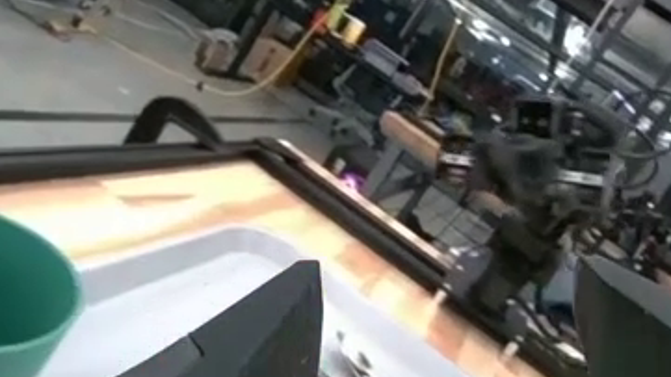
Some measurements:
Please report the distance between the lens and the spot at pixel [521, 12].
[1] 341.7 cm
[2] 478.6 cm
2
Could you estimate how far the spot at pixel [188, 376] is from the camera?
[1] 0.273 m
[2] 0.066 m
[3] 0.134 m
2
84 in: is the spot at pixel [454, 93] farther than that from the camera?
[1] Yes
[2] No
1
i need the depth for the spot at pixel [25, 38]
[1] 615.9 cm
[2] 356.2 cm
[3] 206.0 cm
2
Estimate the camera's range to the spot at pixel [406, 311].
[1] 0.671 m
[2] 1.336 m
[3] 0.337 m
1
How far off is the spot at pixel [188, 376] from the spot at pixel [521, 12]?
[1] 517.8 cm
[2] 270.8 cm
1
